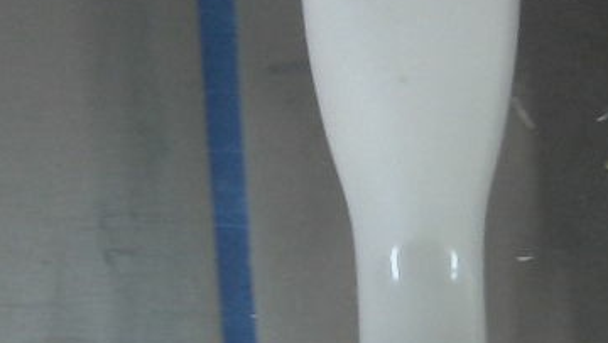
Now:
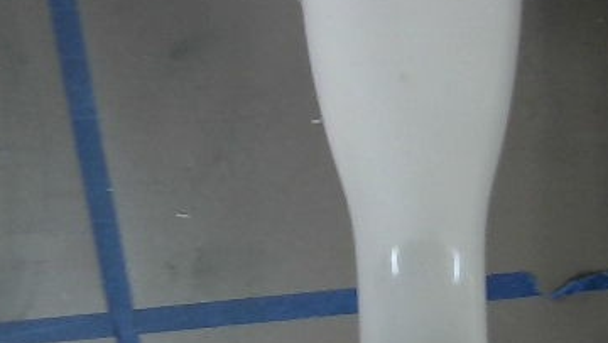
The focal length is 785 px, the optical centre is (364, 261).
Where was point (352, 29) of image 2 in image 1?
moved
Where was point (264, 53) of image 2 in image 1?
hidden
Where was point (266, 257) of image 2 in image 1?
out of view
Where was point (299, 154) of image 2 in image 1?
[500, 294]
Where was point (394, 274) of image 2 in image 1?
moved
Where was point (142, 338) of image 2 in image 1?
out of view
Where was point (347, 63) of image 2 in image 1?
moved
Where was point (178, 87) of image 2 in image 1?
hidden
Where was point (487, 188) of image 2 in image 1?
moved
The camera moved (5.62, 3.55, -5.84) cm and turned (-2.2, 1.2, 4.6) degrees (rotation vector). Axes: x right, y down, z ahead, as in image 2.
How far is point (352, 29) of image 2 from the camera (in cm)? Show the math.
In image 1: it moved, so can't triangulate
Estimated depth: about 13.5 cm
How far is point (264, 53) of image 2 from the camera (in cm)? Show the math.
In image 1: hidden, so can't triangulate
Estimated depth: about 26.7 cm
